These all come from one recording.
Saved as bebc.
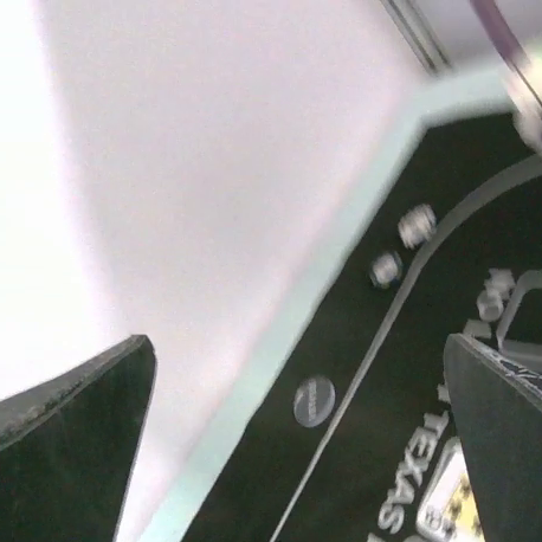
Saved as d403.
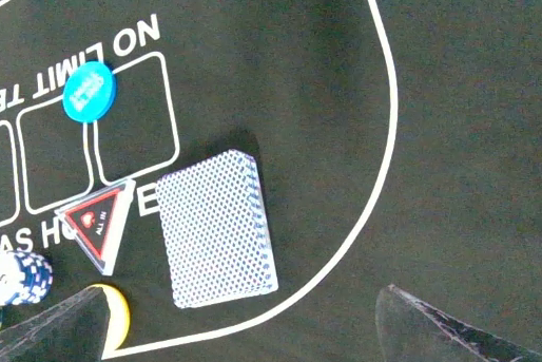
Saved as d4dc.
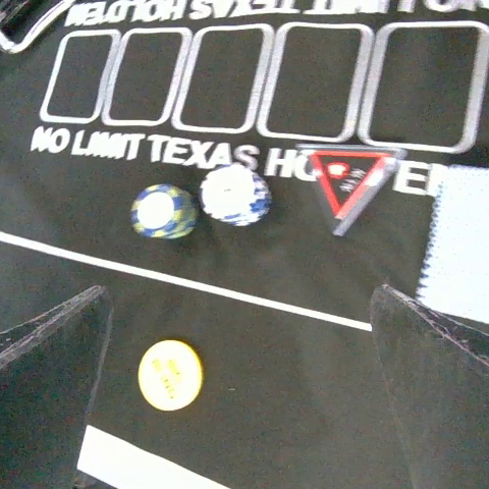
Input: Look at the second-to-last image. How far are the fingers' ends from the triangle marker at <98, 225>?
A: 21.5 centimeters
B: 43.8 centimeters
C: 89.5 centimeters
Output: A
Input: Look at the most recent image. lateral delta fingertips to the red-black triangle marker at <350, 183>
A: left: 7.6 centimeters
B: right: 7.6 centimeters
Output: B
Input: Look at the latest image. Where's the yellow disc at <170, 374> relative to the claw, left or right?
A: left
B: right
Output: A
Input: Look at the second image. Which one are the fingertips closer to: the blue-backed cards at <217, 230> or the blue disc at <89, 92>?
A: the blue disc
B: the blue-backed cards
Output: B
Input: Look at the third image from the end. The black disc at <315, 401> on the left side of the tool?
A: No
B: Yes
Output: A
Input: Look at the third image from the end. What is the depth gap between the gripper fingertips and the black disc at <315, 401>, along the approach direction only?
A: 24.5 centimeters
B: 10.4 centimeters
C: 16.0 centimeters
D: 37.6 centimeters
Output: C
